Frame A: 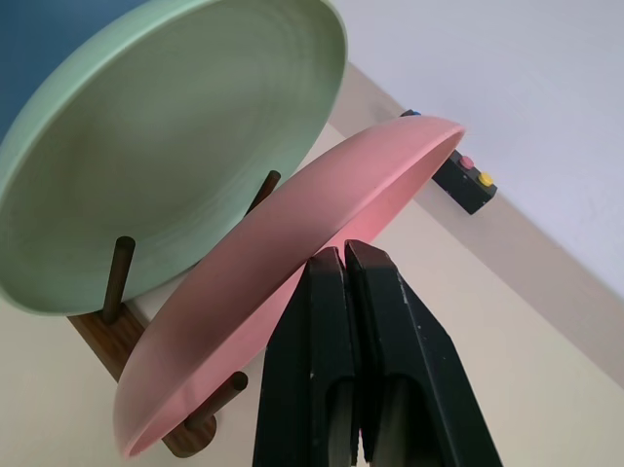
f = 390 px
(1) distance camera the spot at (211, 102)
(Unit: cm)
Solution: Approx. 18.6 centimetres.
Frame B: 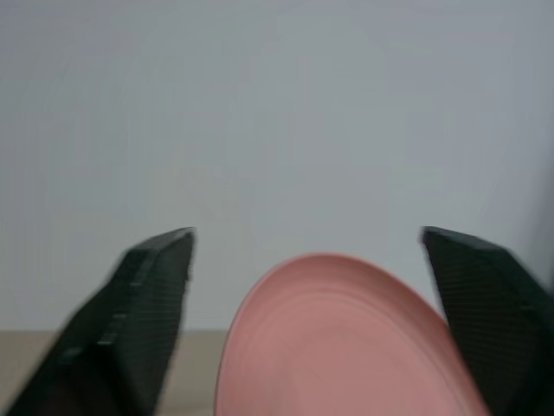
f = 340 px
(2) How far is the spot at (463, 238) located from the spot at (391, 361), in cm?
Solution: Approx. 17.2 centimetres.
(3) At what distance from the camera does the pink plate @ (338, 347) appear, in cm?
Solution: Approx. 21.8 centimetres.
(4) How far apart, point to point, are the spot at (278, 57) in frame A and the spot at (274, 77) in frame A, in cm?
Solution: Approx. 1.6 centimetres.
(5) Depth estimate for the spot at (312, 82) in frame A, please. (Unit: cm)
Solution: Approx. 21.1 centimetres.
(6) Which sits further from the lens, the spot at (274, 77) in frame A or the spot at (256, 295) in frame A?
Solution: The spot at (274, 77) in frame A.
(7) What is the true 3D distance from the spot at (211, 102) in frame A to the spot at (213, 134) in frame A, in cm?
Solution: Approx. 2.4 centimetres.
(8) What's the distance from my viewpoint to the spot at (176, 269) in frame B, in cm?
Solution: Approx. 8.7 centimetres.
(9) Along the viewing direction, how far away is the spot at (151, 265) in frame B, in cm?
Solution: Approx. 7.0 centimetres.
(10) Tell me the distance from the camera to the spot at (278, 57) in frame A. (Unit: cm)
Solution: Approx. 18.2 centimetres.
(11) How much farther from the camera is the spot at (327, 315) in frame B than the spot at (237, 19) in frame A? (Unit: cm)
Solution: 8.6 centimetres.
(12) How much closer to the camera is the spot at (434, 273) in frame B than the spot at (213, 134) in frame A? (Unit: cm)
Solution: 10.9 centimetres.
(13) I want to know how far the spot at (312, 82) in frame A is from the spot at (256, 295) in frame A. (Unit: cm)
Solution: Approx. 15.6 centimetres.
